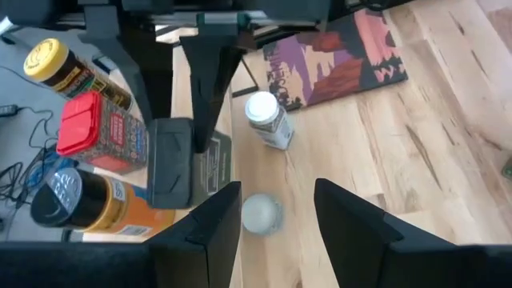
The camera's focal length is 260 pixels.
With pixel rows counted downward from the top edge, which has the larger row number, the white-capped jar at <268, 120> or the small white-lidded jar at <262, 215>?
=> The small white-lidded jar
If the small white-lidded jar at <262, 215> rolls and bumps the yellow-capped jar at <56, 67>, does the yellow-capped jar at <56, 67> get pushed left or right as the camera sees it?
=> Left
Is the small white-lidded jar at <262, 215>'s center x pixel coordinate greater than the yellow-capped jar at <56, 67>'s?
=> Yes
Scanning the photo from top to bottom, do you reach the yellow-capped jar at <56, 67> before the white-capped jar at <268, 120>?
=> Yes
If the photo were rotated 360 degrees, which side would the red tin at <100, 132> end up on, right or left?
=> Left
